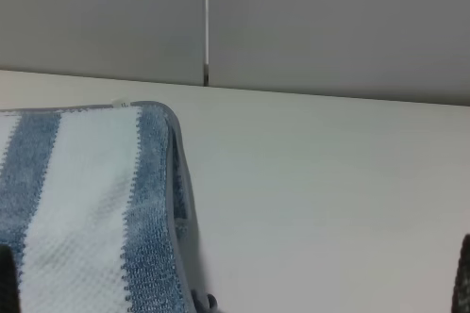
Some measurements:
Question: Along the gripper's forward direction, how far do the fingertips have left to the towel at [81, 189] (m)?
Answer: Approx. 0.374 m.

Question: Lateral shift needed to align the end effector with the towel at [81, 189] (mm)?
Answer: My estimate is 120 mm left.

